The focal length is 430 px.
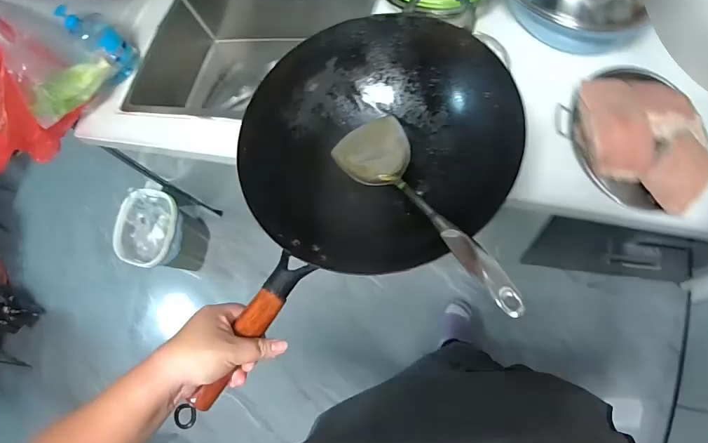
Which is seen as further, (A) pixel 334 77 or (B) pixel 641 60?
(B) pixel 641 60

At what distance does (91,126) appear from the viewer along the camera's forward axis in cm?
96.0

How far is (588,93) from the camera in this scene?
585mm

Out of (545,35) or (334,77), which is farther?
(545,35)

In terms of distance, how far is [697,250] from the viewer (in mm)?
1154

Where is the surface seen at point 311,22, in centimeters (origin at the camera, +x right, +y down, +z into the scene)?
(-11.6, -52.8, 106.6)

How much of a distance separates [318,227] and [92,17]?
845 millimetres

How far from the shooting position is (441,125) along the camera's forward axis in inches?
21.76

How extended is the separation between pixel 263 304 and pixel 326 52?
1.144 ft

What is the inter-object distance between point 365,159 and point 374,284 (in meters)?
0.932

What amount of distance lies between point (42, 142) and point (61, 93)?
5.74 inches

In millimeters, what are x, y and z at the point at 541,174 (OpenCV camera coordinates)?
(334, -82, 716)

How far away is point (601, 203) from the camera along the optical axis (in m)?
0.625

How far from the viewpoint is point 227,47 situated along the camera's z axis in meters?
1.273

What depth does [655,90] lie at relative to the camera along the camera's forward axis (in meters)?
0.557

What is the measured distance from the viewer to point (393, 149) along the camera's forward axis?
1.873ft

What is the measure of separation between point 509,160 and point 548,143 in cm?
36.4

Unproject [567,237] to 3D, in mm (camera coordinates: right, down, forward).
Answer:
(598, 49, 1108)

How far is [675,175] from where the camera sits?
529mm

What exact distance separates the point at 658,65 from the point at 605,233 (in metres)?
0.550
